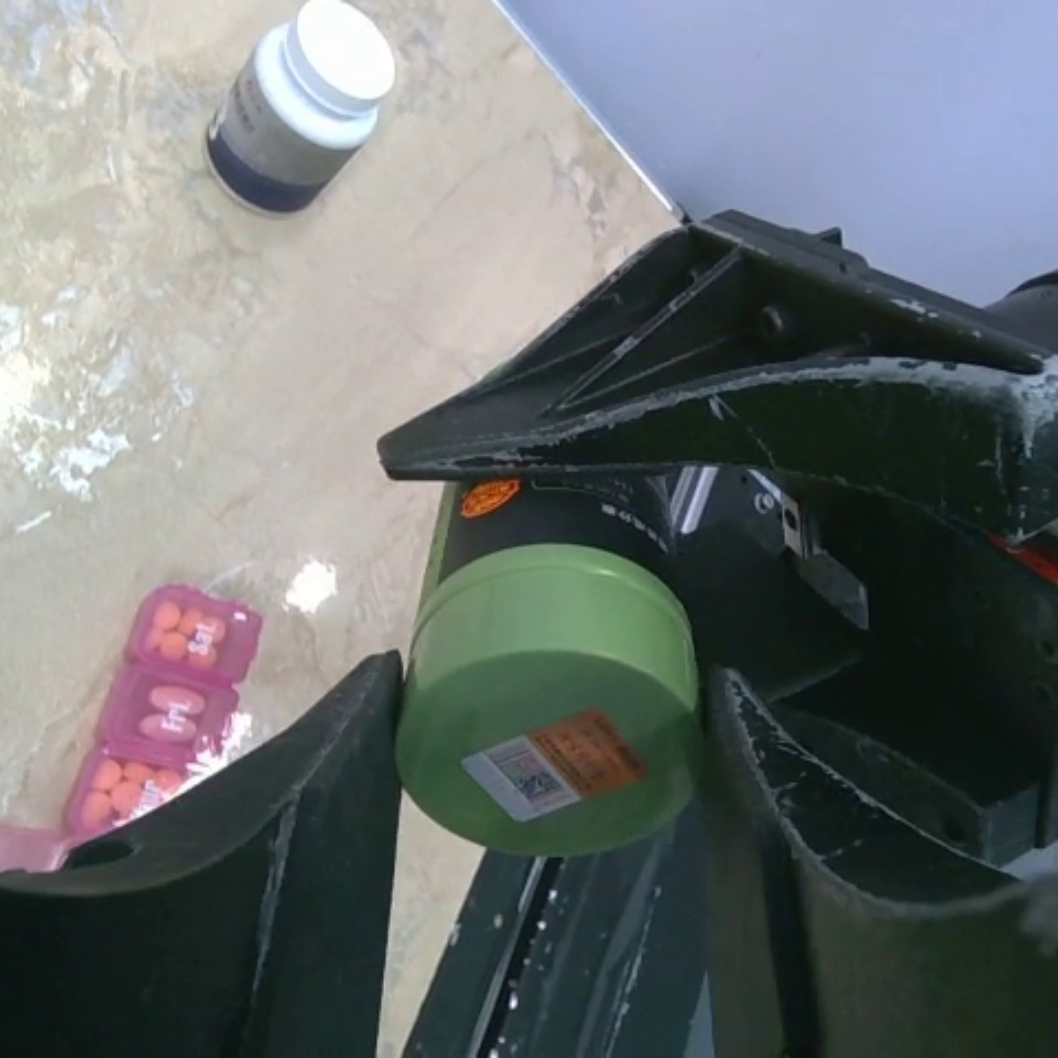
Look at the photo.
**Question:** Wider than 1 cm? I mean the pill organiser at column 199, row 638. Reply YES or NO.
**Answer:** YES

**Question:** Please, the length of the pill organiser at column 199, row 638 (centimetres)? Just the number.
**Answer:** 4

